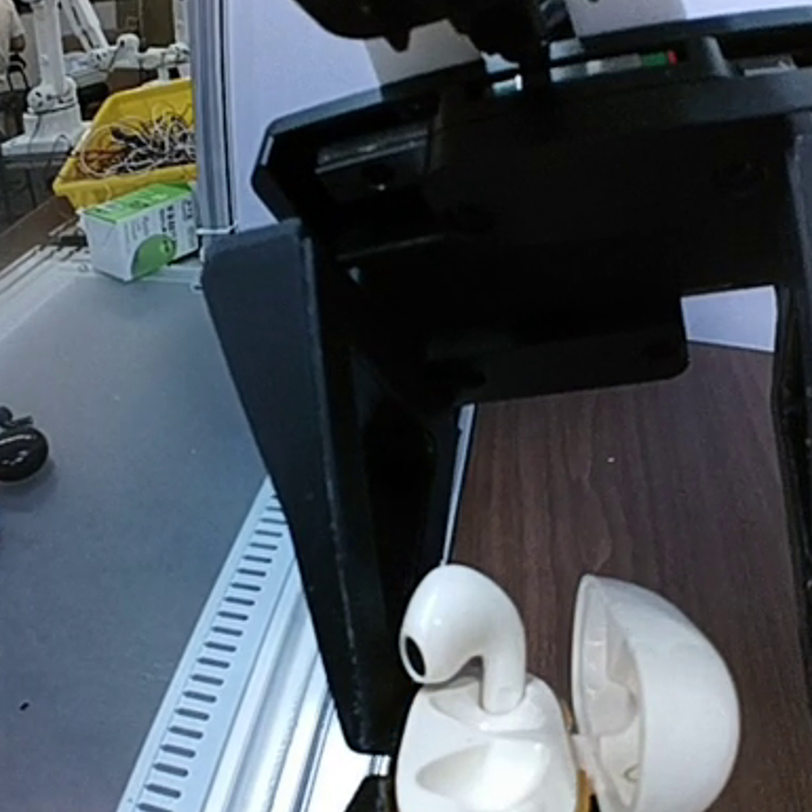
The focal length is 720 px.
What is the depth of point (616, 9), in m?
0.097
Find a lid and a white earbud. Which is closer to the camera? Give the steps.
Lid: at (652, 686), depth ≈ 6.6 cm
White earbud: at (460, 619), depth ≈ 9.4 cm
Comparison: 6.6 < 9.4
Closer: lid
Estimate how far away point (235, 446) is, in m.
0.491
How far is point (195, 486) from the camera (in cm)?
45.4
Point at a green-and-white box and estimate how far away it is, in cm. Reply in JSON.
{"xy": [142, 233], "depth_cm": 68.7}
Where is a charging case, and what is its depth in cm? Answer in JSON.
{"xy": [492, 798], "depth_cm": 7.1}
